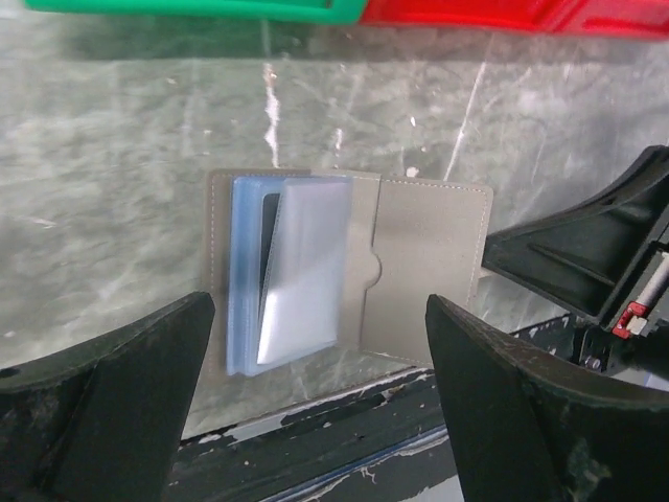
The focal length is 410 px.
### Could you estimate how far the spot at pixel [573, 281] is from the camera? Tell me briefly.
The spot at pixel [573, 281] sits about 23.8 centimetres away.

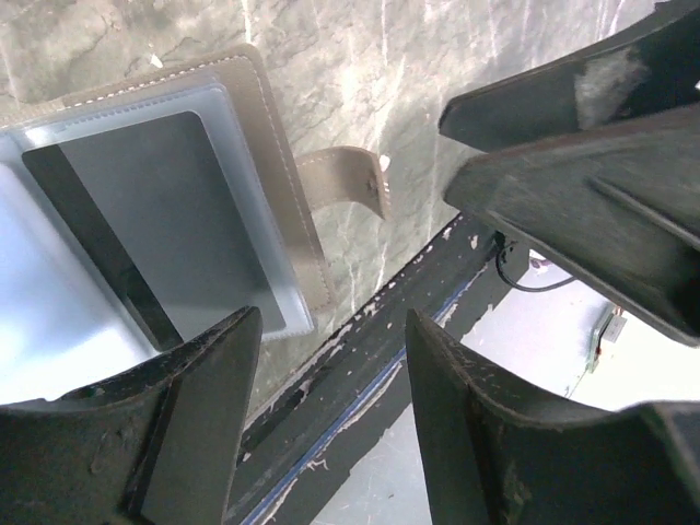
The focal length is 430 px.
### Could you estimate how far the spot at pixel [154, 426] is from the camera? Tell me briefly.
The spot at pixel [154, 426] sits about 7.3 centimetres away.

